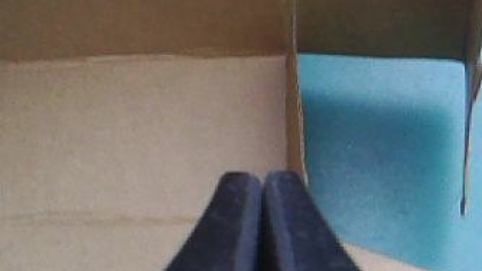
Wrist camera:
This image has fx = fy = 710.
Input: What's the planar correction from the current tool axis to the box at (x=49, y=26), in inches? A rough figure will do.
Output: 5 inches to the left, 3 inches down.
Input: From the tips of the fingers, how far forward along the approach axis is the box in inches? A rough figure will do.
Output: 11 inches.
